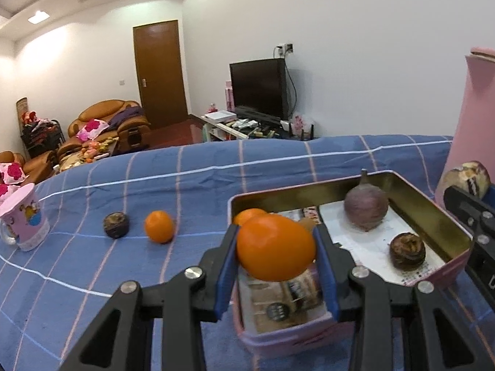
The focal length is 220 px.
Sweeping the orange located at (276, 248) farther from the dark fruit located at (365, 202): fingers go on which side of the orange located at (276, 248), right or left, in the camera view?

Right.

Which side edge of the image is the orange located at (276, 248) not nearer to than the dark fruit located at (365, 202), right or left?

Right.

Under the convention that brightness falls off with distance from the lens in a depth image, which object shows up more brightly, the orange located at (276, 248) or the dark fruit located at (365, 202)?

The orange.

